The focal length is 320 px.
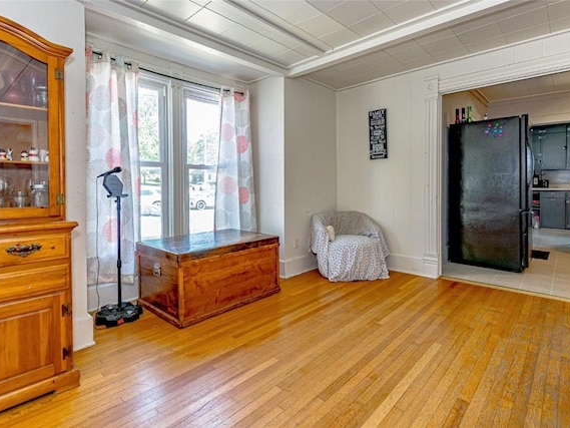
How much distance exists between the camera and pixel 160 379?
192 cm

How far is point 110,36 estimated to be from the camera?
2.91m

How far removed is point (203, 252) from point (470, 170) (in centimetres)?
356

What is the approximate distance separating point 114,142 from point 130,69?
2.35ft

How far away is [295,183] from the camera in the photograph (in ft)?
13.5

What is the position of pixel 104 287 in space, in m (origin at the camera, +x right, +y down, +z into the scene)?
(-1.64, 0.67, 3.01)

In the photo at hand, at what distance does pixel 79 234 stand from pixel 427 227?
353cm

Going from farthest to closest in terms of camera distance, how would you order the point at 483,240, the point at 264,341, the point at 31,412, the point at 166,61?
the point at 483,240 → the point at 166,61 → the point at 264,341 → the point at 31,412

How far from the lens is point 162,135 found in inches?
136

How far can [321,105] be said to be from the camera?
444 cm

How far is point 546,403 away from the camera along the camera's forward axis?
5.34ft

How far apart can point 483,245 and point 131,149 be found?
14.1 feet

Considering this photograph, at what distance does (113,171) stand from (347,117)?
3.17m

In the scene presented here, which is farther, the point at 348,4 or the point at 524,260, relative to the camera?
the point at 524,260

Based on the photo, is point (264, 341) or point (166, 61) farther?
point (166, 61)

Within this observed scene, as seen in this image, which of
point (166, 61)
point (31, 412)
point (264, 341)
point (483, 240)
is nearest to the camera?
point (31, 412)

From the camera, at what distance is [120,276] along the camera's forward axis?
2862 mm

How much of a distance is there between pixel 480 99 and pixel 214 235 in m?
5.49

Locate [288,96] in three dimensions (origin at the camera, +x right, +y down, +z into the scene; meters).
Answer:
(0.04, -1.43, 3.97)

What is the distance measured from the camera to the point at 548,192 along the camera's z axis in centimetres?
704

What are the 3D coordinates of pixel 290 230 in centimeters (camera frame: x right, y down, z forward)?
(7, 20, 407)

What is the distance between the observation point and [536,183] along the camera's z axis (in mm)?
7362
